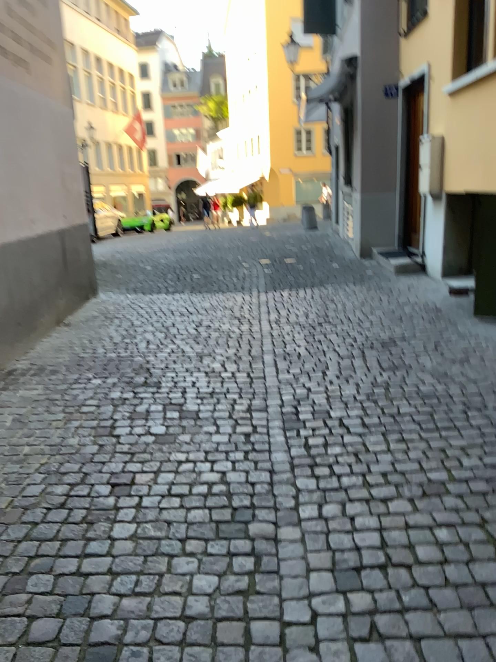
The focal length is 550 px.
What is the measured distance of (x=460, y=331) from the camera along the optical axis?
4.16 meters

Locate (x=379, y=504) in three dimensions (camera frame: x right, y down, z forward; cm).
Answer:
(52, 71, 215)

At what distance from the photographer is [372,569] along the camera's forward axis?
1.81 meters

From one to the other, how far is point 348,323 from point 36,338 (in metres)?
2.69

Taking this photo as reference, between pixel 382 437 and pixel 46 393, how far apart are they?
2096 millimetres

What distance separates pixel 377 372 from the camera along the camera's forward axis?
11.5 feet

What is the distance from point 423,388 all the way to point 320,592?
1.73 meters

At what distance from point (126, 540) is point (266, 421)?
112 centimetres

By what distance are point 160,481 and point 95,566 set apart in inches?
22.1

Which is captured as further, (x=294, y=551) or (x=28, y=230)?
(x=28, y=230)

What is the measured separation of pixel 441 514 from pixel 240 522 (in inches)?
29.8

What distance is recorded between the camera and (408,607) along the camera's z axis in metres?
1.64

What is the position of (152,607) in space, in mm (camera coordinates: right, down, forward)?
(-294, 884, 1708)

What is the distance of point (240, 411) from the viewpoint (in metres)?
3.12

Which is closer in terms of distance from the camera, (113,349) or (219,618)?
(219,618)

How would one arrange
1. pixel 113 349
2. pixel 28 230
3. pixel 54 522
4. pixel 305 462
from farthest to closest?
pixel 28 230 → pixel 113 349 → pixel 305 462 → pixel 54 522

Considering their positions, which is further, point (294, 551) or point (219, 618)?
point (294, 551)

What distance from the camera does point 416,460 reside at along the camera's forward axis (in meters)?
2.43

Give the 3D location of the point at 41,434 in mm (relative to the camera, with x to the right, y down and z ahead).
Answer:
(-1088, 585, 2900)

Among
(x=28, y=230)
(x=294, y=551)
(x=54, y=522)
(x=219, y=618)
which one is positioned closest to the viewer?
(x=219, y=618)

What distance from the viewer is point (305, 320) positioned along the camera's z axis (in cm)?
486

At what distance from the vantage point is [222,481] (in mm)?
2408

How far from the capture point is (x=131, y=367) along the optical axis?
3.89 m
